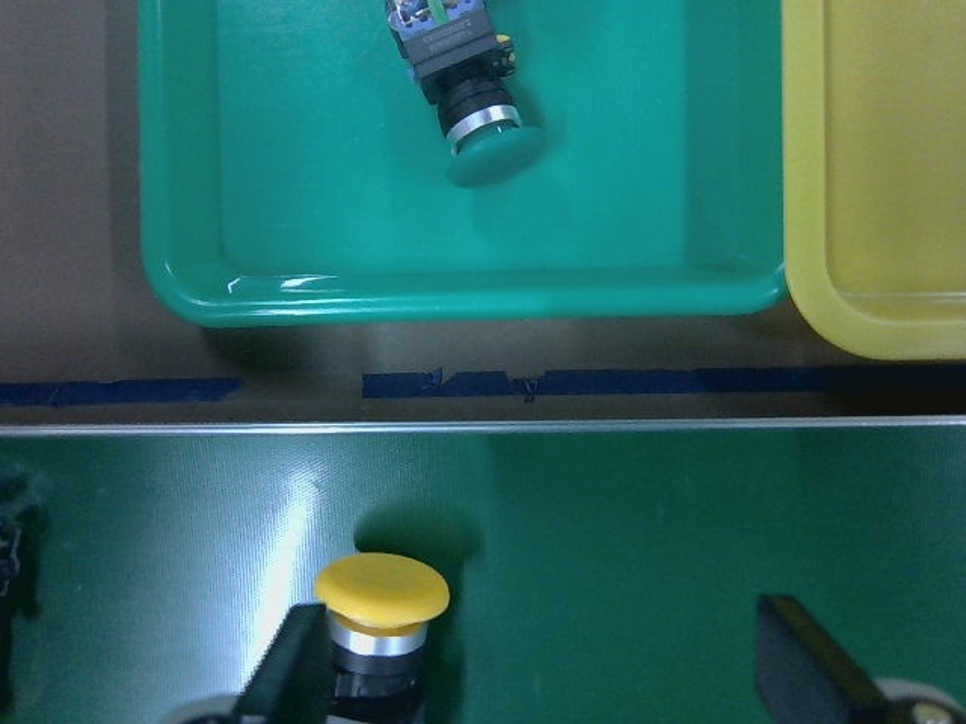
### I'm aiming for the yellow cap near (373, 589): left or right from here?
left

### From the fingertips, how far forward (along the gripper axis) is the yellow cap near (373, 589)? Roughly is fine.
4 centimeters

